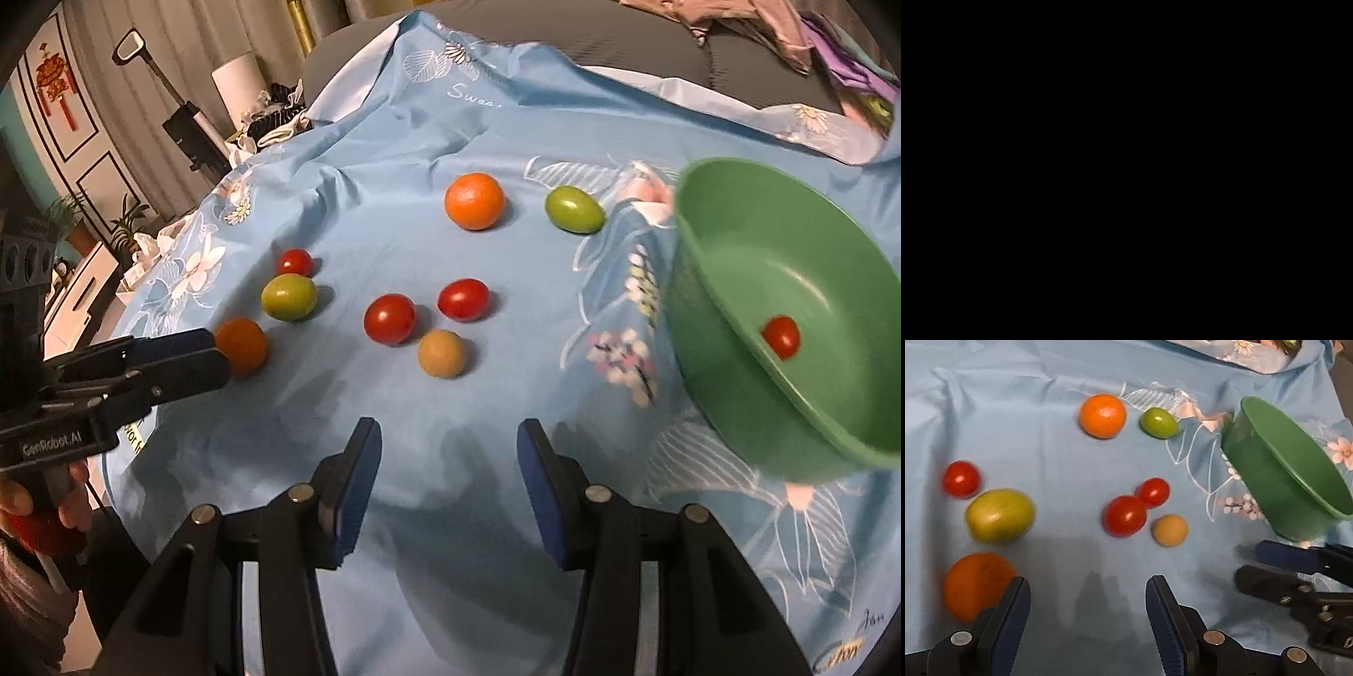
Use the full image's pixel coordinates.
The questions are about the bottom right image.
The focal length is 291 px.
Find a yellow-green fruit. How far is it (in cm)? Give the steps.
Location: (999, 515)
Endpoints: (992, 490), (1007, 541)
Apparent span = sqrt((1007 - 992)^2 + (541 - 490)^2) = 53 px
Physical span: about 3.3 cm
Distance from the camera = focal length * physical span / apparent span = 291 * 3.3 / 53 = 18.1 cm
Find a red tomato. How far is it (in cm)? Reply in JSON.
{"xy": [960, 479], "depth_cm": 18.4}
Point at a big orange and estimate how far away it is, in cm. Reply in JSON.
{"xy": [974, 586], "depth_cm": 13.1}
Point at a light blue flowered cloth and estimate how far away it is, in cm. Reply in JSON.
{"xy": [905, 411], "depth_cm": 18.9}
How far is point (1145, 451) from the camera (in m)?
0.302
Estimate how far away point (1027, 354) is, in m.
0.300
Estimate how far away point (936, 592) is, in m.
0.129
